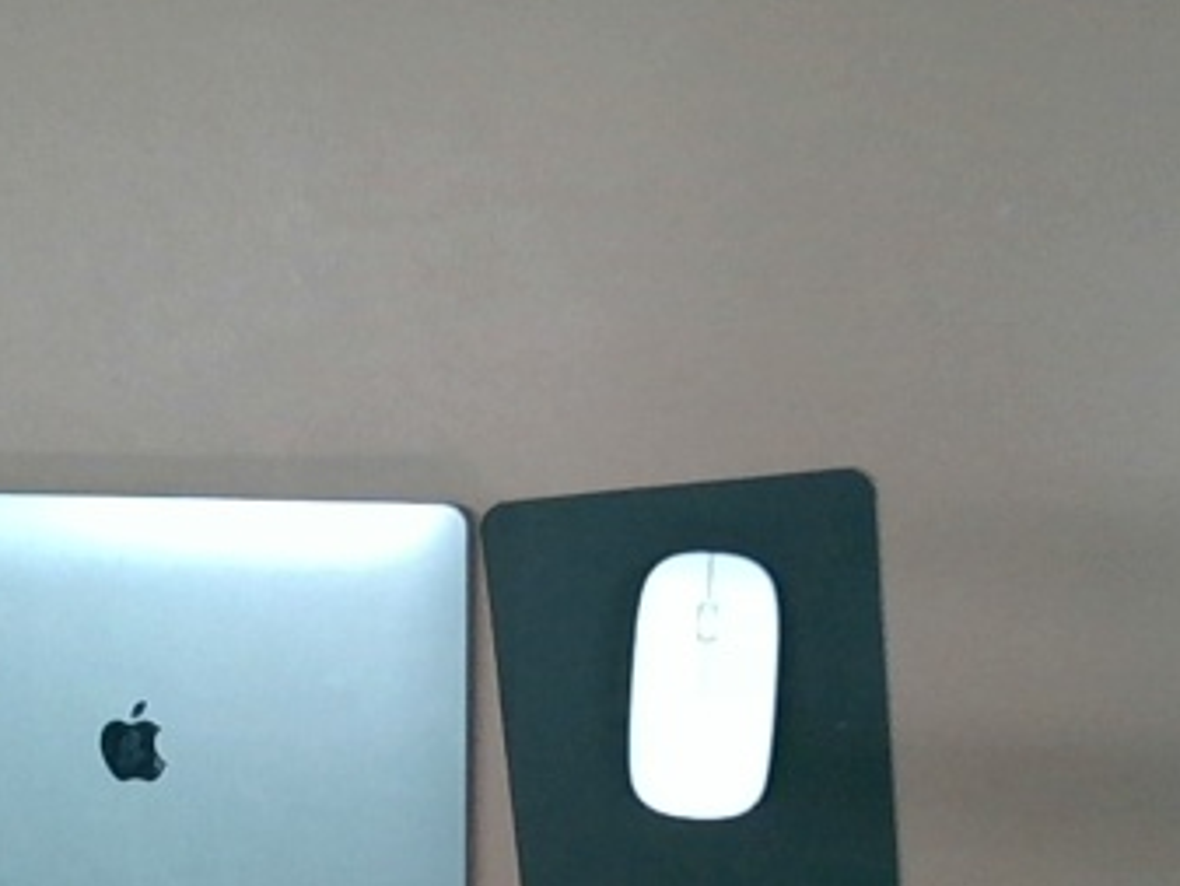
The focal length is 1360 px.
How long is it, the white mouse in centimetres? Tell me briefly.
It measures roughly 11.1 centimetres.

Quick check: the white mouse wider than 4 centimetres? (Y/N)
Y

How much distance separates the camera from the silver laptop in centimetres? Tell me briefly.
60.3 centimetres from the camera.

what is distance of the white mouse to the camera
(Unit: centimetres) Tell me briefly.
It's roughly 55.8 centimetres from the lens.

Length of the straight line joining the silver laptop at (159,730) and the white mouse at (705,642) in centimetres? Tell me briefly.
Just about 24.4 centimetres.

